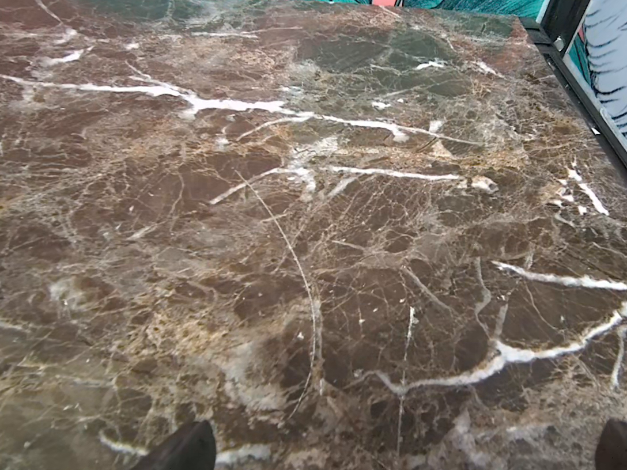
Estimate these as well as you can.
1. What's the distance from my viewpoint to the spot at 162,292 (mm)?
197
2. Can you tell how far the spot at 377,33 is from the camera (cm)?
32.6
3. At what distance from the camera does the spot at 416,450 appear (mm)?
151
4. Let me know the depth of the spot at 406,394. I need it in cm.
16.3
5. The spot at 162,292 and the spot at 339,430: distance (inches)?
3.9
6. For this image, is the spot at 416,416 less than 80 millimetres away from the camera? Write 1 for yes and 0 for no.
0
